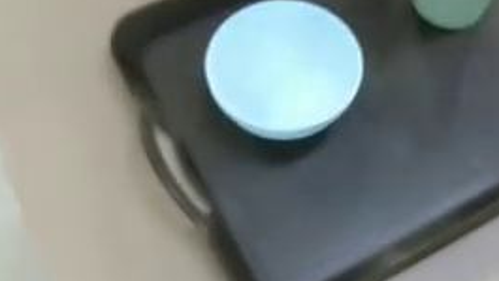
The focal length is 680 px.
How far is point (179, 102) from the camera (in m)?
0.525
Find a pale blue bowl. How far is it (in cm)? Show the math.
Pixel: (283, 59)
Edges: (232, 16), (334, 119)
Size in the image = √((334 − 232)² + (119 − 16)²) = 145 px
Real size ≈ 11.4 cm
Depth = focal length × real size ÷ size in the image = 680 × 11.4 ÷ 145 = 53.5 cm
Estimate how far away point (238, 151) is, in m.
0.518
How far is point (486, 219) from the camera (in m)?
0.530
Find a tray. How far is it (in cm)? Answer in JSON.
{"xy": [462, 121], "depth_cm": 55.4}
